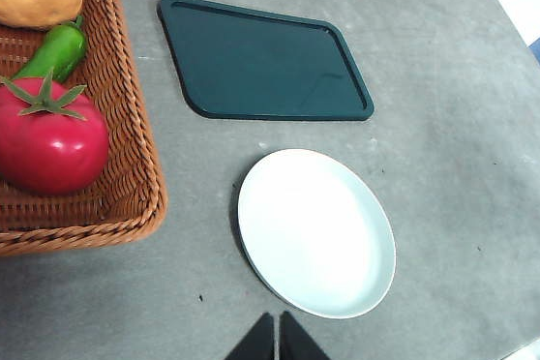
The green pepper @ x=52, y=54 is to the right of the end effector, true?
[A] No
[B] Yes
A
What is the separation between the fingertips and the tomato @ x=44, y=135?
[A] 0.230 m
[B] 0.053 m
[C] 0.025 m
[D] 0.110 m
A
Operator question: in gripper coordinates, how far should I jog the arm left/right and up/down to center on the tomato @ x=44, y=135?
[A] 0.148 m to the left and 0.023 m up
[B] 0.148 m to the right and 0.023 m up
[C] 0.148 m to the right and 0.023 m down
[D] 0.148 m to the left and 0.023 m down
A
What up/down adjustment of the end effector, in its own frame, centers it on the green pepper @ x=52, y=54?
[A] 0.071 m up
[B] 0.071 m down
A
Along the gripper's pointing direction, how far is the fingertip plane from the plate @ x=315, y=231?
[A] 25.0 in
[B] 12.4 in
B
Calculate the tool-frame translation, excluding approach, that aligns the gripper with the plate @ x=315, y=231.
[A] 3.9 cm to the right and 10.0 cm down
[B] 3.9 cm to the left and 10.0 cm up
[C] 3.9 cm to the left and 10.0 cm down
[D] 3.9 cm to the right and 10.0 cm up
A
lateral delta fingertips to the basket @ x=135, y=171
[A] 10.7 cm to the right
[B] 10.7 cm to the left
B
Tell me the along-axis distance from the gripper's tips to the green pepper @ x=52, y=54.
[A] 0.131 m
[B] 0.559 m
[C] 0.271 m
C
